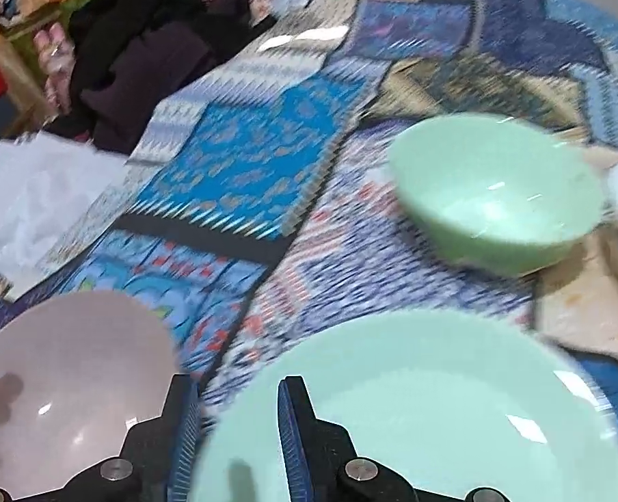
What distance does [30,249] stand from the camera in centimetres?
59.1

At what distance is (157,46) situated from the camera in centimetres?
62.7

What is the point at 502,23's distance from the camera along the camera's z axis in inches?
20.91

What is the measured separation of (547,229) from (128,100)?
595mm

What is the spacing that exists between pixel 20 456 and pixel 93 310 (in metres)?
0.105

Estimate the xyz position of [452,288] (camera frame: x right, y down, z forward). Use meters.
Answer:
(0.084, 0.020, 0.235)

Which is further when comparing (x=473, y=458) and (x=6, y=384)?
(x=6, y=384)

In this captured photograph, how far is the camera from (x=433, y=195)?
298mm

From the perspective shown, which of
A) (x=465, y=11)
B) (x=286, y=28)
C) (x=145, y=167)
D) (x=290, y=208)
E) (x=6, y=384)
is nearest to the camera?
(x=6, y=384)

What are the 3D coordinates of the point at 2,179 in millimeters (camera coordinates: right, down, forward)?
(-578, -154, 651)

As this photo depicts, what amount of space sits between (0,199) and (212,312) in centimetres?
63.4

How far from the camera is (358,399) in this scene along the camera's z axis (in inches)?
7.53

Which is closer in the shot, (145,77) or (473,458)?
(473,458)

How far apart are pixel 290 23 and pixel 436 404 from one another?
70.4 centimetres

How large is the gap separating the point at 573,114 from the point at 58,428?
566 mm

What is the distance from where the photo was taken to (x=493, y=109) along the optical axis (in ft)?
1.255

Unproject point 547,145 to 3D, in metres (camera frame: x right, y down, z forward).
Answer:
(0.179, -0.080, 0.271)

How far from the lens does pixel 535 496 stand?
0.142 m

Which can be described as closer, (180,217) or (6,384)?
(6,384)

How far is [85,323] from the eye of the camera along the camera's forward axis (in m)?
0.224

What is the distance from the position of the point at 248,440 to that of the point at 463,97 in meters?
0.375

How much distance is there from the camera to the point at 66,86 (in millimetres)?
865

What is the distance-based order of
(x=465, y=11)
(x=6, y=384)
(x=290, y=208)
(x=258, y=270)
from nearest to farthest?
(x=6, y=384) → (x=258, y=270) → (x=290, y=208) → (x=465, y=11)
